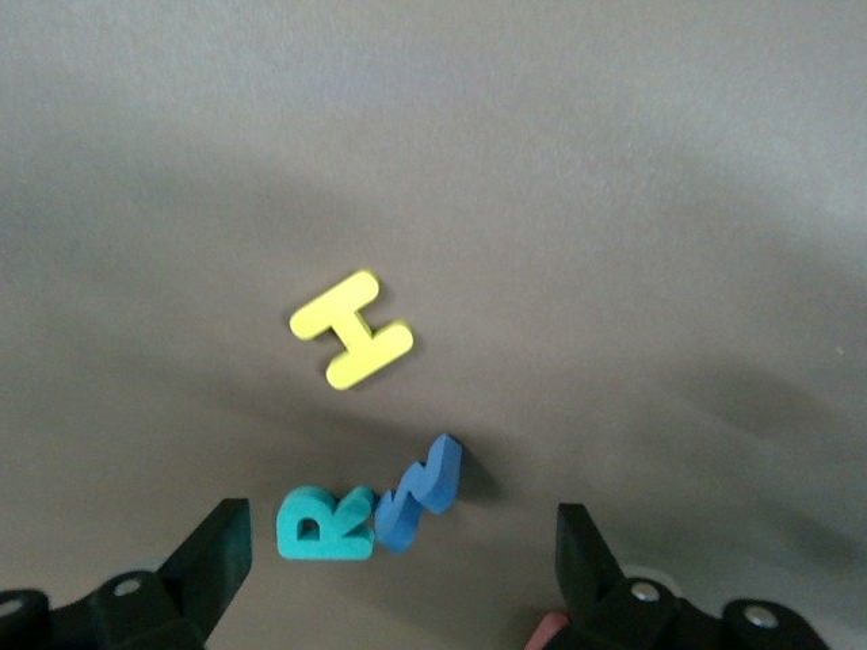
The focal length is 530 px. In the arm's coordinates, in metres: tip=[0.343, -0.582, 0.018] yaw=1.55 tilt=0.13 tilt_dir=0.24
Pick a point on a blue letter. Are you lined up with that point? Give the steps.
Blue letter: at (419, 492)
Where the gripper would land: (405, 525)
Error right in the picture: about 0.005 m
Error up in the picture: about 0.012 m
Picture right, in the arm's axes = (cos(yaw), sin(yaw)) = (cos(1.55), sin(1.55)) = (0.021, 1.000)
Picture up, in the arm's axes = (-sin(yaw), cos(yaw)) = (-1.000, 0.021)
Move = error right * picture right + error up * picture up = 0.005 * (0.021, 1.000) + 0.012 * (-1.000, 0.021) = (-0.012, 0.005) m
New position = tip + move = (0.343, -0.582) + (-0.012, 0.005) = (0.331, -0.577) m
Distance to move = sqrt((-0.012)^2 + 0.005^2) = 0.013 m
Lined up (within 0.02 m)? 0.013 < 0.02, so yes
